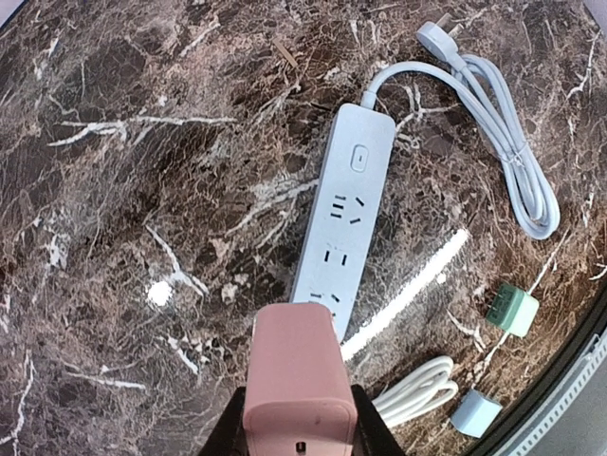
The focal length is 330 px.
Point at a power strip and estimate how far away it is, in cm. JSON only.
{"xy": [357, 157], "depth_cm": 21.8}
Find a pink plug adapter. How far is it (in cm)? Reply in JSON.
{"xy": [300, 408], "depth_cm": 6.8}
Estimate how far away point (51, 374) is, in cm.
23.8
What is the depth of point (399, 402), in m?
0.24
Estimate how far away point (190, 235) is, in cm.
24.1
